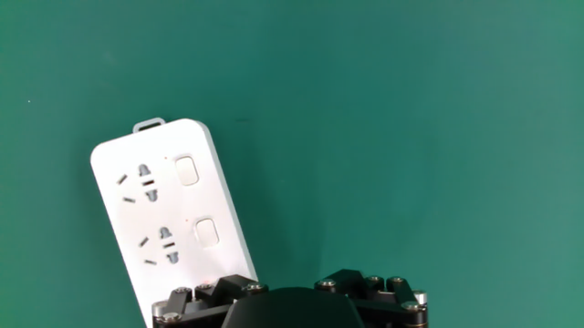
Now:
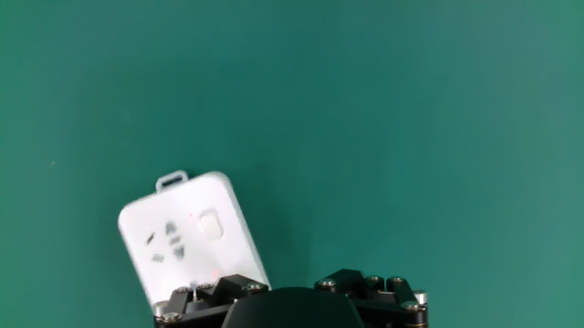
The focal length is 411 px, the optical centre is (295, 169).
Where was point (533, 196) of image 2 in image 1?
[517, 169]
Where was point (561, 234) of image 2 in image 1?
[543, 210]
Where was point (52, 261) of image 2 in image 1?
[21, 202]
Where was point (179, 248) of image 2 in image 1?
[153, 190]
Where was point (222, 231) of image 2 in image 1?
[198, 178]
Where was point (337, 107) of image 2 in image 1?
[324, 65]
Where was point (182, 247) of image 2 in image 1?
[155, 190]
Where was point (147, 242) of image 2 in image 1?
[119, 182]
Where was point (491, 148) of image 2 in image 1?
[477, 117]
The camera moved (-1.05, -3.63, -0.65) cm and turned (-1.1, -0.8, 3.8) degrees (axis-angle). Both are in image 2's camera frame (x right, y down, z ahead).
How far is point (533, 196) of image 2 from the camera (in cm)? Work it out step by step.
Same point in image 1: (517, 169)
Lens distortion: small
Corrected for the turn = (517, 169) rotated by (1.1, 0.8, -3.8) degrees = (524, 146)
Shift in y = 146 − 196 = -50 px
Pixels from centre = 146 − 169 = -23 px
Depth = (focal length × move down − pixels from centre × move ahead) ÷ shift = (411 × (-3.63) − (-23) × (-0.65)) ÷ (-50) = (-1491.93 − 14.95) ÷ (-50) = -1506.88 ÷ (-50) = 30.1 cm
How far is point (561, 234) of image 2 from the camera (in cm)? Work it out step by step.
Same point in image 1: (543, 210)
Lens distortion: small
Corrected for the turn = (543, 210) rotated by (1.1, 0.8, -3.8) degrees = (552, 186)
Shift in y = 186 − 234 = -48 px
Pixels from centre = 186 − 169 = 17 px
Depth = (focal length × move down − pixels from centre × move ahead) ÷ shift = (411 × (-3.63) − 17 × (-0.65)) ÷ (-48) = (-1491.93 − (-11.05)) ÷ (-48) = -1480.88 ÷ (-48) = 30.9 cm
